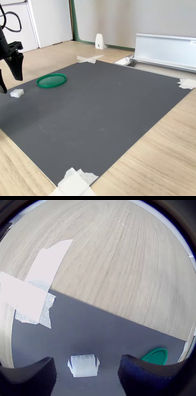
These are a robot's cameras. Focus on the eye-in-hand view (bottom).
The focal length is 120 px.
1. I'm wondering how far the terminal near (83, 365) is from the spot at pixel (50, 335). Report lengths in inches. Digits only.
1.7
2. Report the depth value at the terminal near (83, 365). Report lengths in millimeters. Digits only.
87
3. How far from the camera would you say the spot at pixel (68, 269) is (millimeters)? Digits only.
102
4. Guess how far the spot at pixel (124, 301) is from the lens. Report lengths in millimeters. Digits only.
112
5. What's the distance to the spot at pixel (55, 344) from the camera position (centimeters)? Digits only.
9.5
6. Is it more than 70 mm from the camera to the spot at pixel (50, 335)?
Yes
